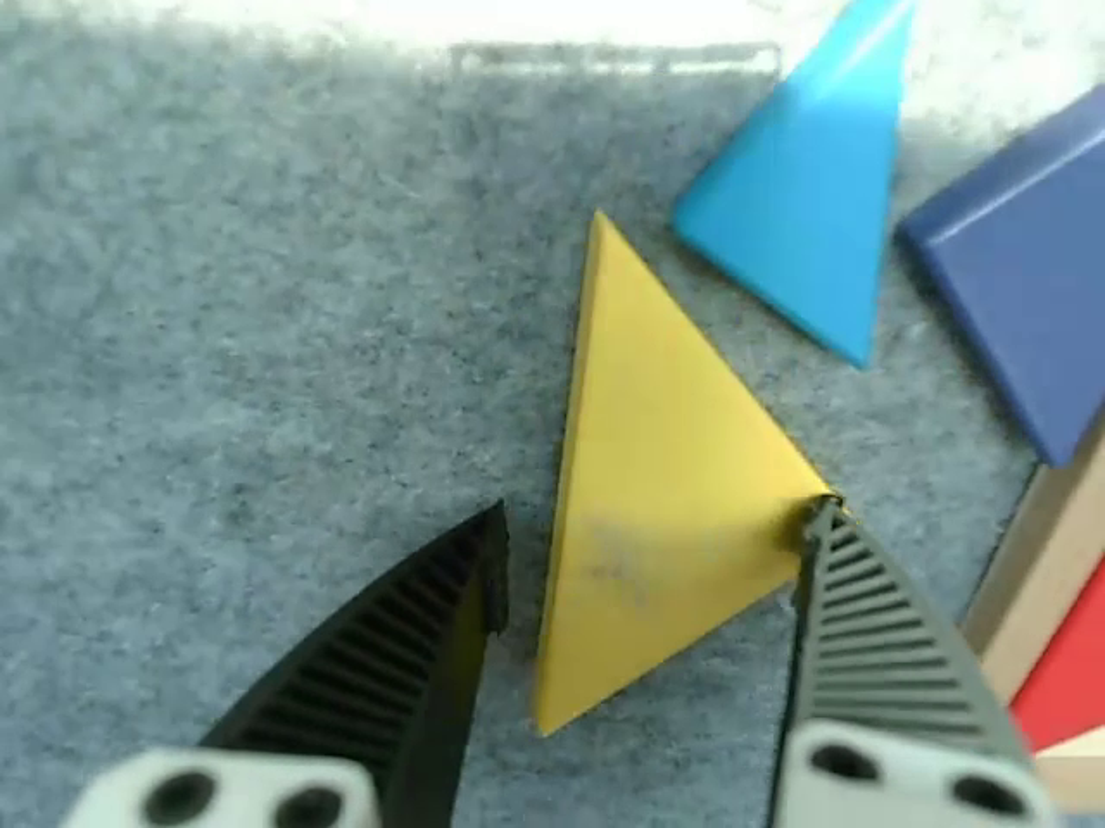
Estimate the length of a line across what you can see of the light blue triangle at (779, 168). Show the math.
Real span: about 2.2 cm
Endpoints: (714, 160), (890, 184)
Span in the image = sqrt((890 - 714)^2 + (184 - 160)^2) = 178 px
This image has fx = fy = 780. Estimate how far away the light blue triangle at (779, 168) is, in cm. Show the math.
Depth = focal length * real span / span in the image = 780 * 2.2 / 178 = 9.6 cm
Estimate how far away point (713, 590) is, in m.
0.130
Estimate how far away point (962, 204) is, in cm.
9.9
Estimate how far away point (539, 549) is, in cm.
13.9
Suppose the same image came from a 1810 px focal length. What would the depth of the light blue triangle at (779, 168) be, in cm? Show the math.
Depth = focal length * real span / span in the image = 1810 * 2.2 / 178 = 22.4 cm
